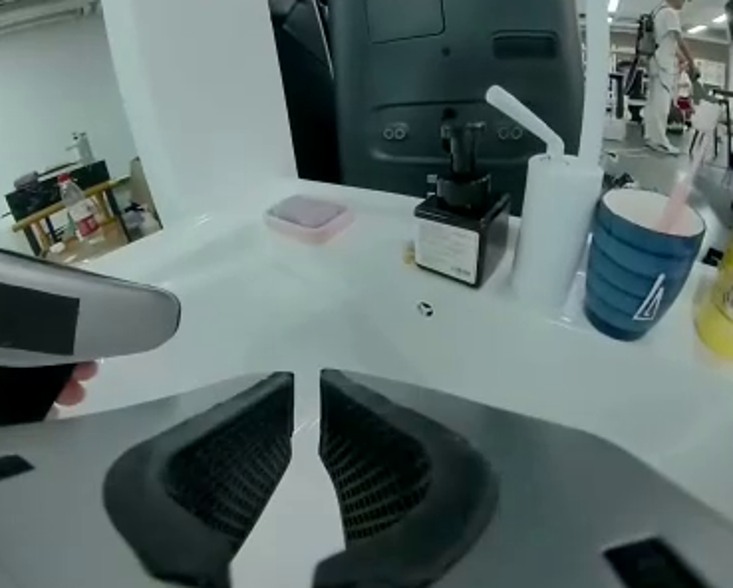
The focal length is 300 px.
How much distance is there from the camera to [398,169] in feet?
2.03

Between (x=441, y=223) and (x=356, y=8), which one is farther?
(x=356, y=8)

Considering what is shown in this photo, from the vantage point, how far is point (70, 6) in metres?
1.21

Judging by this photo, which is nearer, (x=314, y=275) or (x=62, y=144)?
(x=314, y=275)

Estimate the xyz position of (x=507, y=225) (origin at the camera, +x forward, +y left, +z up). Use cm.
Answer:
(27.2, -13.3, 5.9)

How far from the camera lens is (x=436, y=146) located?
0.56 meters

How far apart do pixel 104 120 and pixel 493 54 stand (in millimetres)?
3973

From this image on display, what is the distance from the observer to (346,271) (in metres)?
0.34

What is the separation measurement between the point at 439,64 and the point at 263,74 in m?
0.33

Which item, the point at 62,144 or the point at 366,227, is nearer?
the point at 366,227

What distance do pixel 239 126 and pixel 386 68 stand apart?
13.04 inches

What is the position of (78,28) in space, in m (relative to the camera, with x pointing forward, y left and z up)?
(1.485, 3.115, 2.800)

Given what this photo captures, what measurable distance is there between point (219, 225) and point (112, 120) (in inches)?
148.14

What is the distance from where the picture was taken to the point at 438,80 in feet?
1.59

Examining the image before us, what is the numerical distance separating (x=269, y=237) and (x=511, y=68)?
1.717ft

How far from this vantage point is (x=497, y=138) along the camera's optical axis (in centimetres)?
51.8

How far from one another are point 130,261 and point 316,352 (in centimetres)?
27.1

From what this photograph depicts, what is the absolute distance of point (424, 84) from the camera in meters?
0.50

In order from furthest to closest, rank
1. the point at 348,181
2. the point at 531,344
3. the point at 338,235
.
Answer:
the point at 348,181, the point at 338,235, the point at 531,344

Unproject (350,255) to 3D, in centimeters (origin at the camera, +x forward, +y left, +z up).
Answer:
(33.5, 1.7, 4.3)

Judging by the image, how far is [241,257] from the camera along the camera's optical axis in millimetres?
408

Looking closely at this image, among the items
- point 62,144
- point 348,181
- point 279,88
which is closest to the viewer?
point 279,88

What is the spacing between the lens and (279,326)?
0.31 meters
